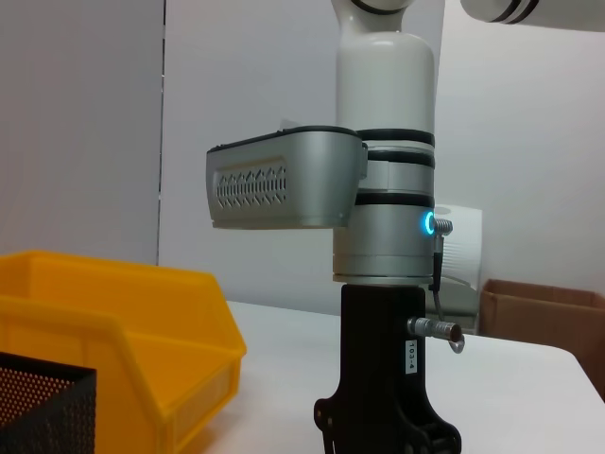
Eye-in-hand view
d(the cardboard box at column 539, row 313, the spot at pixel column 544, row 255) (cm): 32.4
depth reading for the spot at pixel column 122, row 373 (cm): 35.8
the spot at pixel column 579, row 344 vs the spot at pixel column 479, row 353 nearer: spot at pixel column 479, row 353
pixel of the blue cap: not in view
